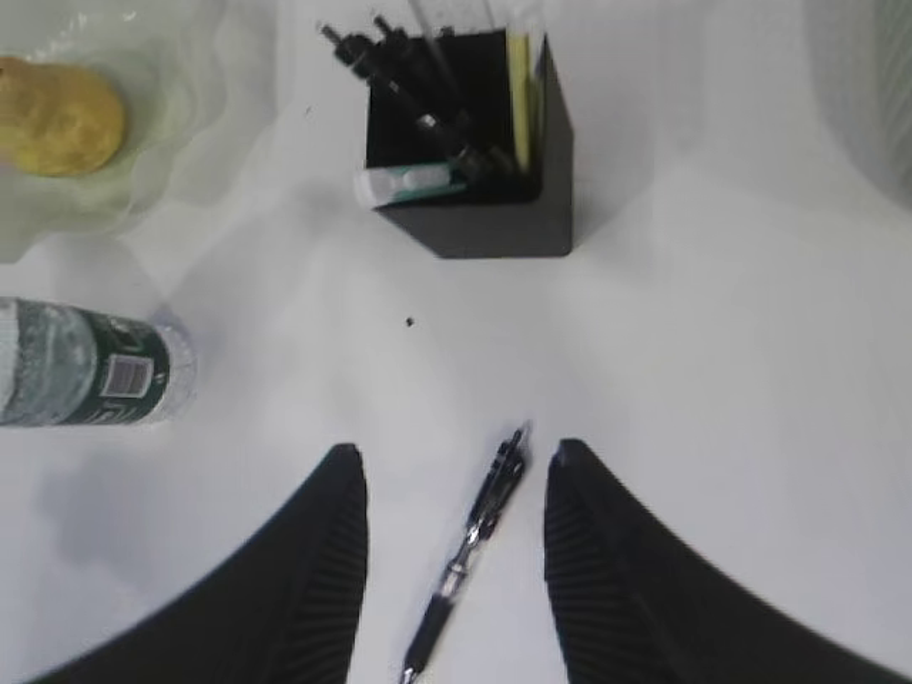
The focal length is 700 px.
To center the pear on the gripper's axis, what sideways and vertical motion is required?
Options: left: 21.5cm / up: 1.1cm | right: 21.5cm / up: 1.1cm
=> left: 21.5cm / up: 1.1cm
